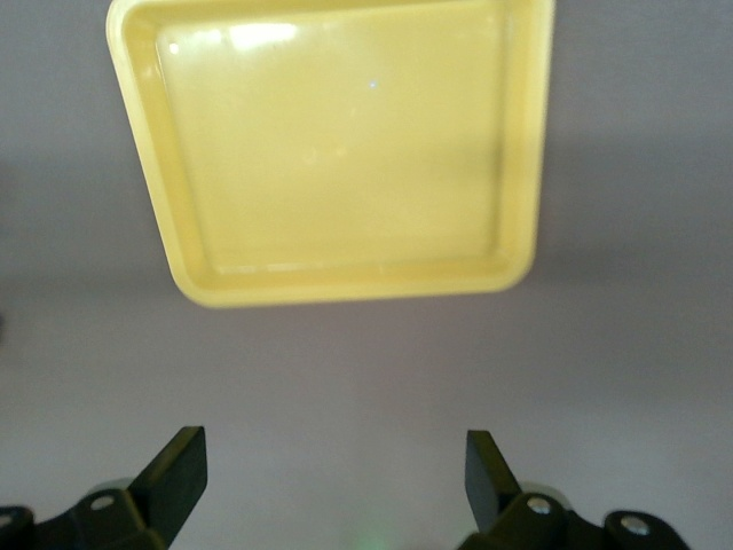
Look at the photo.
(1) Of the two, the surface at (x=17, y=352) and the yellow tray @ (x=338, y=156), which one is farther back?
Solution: the surface at (x=17, y=352)
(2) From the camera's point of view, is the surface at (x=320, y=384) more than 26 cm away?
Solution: yep
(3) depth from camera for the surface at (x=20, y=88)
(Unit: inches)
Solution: approximately 14.9 in
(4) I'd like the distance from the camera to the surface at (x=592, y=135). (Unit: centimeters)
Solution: approximately 38.2 cm
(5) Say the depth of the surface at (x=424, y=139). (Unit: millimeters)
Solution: approximately 389 mm
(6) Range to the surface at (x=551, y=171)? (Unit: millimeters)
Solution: approximately 395 mm
